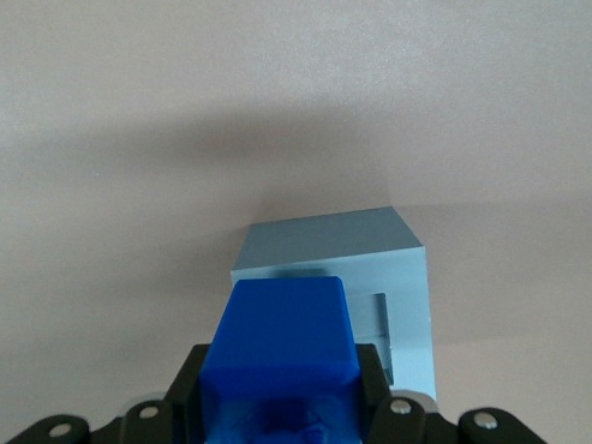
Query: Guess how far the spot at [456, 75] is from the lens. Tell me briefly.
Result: Depth: 265 millimetres.
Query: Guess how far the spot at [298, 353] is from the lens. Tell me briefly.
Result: Depth: 139 millimetres.
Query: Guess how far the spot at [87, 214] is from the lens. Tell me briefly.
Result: Depth: 290 millimetres.
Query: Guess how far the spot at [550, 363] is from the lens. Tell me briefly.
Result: Depth: 311 millimetres.
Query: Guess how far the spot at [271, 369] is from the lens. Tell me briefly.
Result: Depth: 133 millimetres.
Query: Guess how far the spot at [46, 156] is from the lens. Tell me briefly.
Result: Depth: 281 millimetres.
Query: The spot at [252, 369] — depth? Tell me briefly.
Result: Approximately 133 millimetres.
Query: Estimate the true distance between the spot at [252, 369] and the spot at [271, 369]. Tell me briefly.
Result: Estimated: 5 millimetres.
